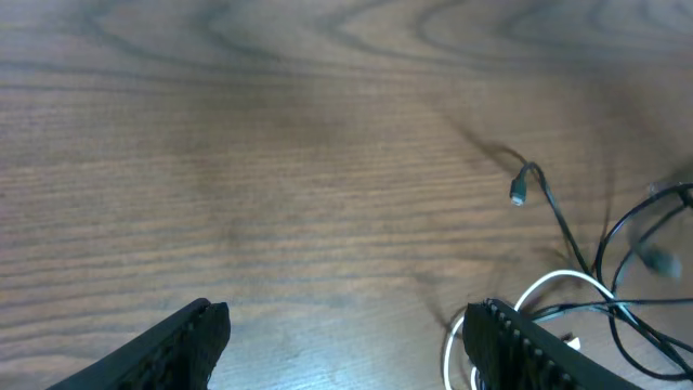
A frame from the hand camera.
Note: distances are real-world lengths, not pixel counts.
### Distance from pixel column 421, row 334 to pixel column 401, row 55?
0.259 metres

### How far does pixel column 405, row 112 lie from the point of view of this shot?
0.334 metres

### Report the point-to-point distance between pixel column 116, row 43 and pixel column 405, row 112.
0.247 metres

